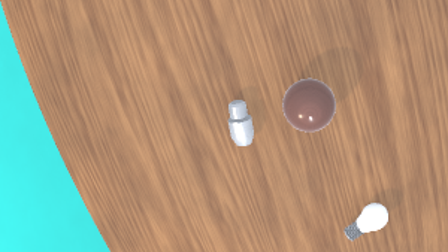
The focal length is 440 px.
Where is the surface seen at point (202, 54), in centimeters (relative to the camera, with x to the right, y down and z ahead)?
(-1.7, -5.6, 33.8)

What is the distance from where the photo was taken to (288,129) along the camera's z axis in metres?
0.350

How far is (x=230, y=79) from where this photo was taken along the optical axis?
34.2cm

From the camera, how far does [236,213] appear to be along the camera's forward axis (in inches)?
15.37

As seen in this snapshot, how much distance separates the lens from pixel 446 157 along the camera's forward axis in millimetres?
338

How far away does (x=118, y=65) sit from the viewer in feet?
1.157

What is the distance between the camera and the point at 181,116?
0.361 m

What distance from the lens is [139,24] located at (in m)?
0.336

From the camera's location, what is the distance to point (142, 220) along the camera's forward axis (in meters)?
0.410

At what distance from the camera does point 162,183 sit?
0.390 metres
